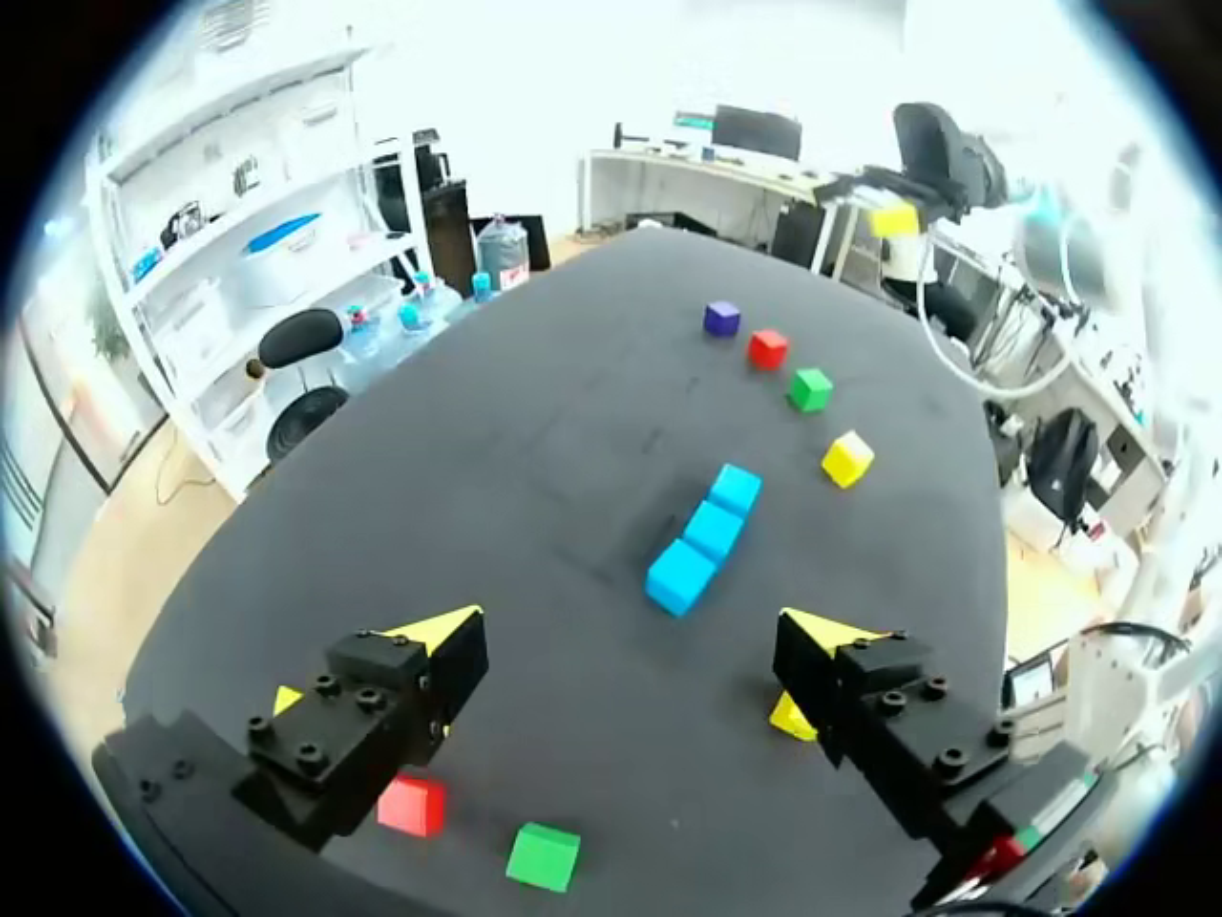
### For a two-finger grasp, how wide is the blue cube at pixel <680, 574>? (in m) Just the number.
0.033

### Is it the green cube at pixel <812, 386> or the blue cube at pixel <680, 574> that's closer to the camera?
blue cube

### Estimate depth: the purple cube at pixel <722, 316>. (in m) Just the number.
0.425

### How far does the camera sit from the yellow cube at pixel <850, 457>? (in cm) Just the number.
29.7

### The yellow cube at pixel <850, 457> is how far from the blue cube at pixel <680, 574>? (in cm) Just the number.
18.1

